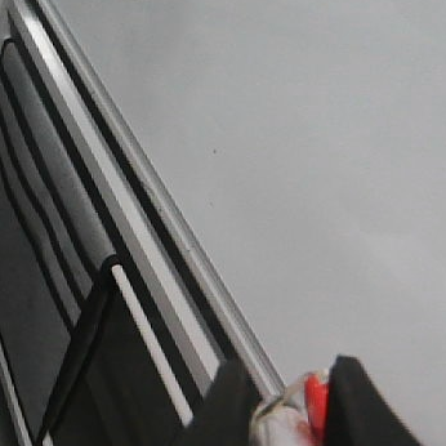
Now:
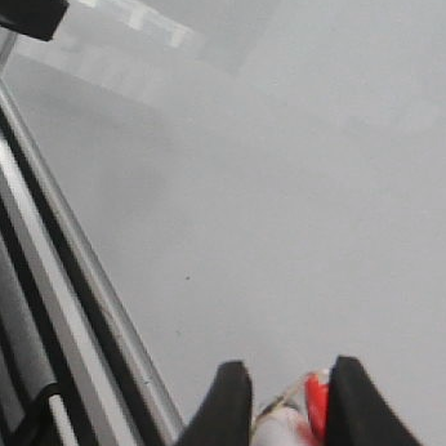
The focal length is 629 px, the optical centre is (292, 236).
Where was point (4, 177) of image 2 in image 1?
[43, 60]
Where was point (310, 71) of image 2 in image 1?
out of view
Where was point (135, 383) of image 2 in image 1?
[181, 252]
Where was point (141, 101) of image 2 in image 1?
out of view
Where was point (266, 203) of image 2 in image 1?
[280, 71]
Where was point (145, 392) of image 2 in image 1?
[188, 261]
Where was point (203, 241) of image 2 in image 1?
[225, 115]
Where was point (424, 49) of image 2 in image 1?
out of view
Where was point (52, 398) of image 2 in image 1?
[114, 268]
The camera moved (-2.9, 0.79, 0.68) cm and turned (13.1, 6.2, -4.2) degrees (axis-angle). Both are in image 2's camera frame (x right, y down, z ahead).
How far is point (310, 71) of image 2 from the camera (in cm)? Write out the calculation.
Same point in image 1: out of view, so can't triangulate
Depth ≈ 37.5 cm
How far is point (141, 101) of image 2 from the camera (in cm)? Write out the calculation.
Same point in image 1: out of view, so can't triangulate
Depth ≈ 51.5 cm
